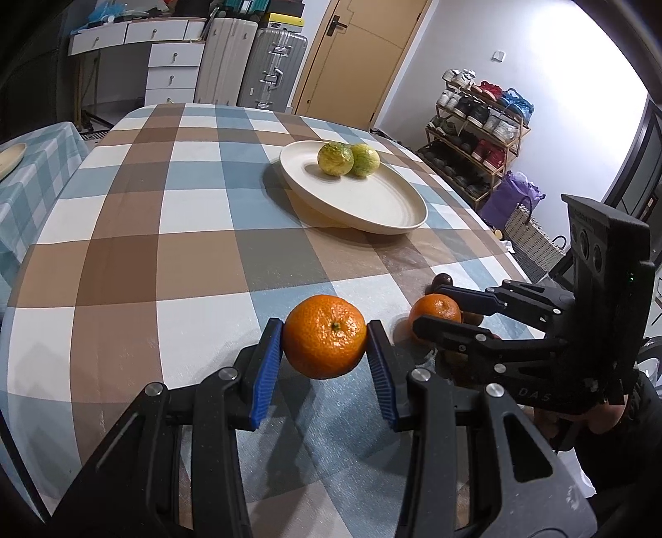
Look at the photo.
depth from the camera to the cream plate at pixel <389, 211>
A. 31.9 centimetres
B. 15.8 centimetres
A. 31.9 centimetres
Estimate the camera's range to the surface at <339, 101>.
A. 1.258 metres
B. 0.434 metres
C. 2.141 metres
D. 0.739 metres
C. 2.141 metres
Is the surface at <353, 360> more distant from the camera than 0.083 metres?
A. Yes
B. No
A. Yes
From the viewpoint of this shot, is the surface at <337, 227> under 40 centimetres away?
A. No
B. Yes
B. Yes
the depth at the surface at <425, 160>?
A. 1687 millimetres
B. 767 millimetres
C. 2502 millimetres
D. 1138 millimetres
A. 1687 millimetres
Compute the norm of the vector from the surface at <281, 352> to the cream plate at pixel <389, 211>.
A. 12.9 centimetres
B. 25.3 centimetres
B. 25.3 centimetres
